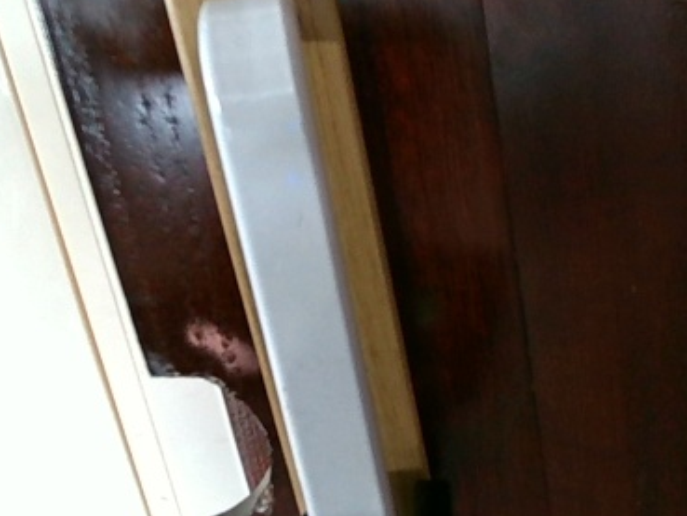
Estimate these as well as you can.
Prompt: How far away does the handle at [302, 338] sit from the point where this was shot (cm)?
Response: I'd say 11.5cm.

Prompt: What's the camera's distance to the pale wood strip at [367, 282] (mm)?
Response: 133mm from the camera.

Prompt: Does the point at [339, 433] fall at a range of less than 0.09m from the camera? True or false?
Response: False.

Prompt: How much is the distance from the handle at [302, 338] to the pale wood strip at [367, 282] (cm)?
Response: 2.2cm or so.

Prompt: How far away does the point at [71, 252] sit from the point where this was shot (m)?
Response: About 0.270m from the camera.

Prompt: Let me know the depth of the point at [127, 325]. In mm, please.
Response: Close to 277mm.

